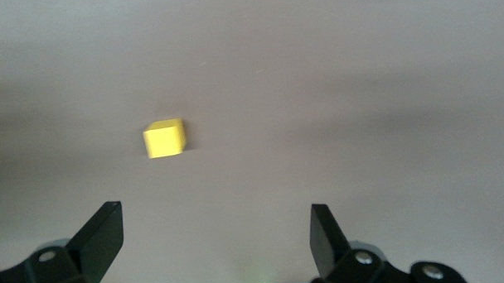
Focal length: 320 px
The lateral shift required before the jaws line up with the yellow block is 0.112 m to the left.
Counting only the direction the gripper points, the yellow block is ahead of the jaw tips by 0.366 m.
